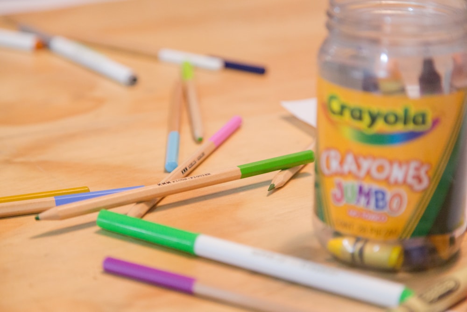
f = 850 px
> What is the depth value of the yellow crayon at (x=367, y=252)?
Estimated at 41.3 cm.
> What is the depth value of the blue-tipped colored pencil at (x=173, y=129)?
Estimated at 58.0 cm.
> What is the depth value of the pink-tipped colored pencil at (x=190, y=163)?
Estimated at 52.0 cm.
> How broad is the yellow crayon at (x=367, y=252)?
About 1.2 cm.
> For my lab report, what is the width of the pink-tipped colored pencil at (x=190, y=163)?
My estimate is 0.7 cm.
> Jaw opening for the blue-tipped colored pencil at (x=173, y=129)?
Looks like 0.6 cm.
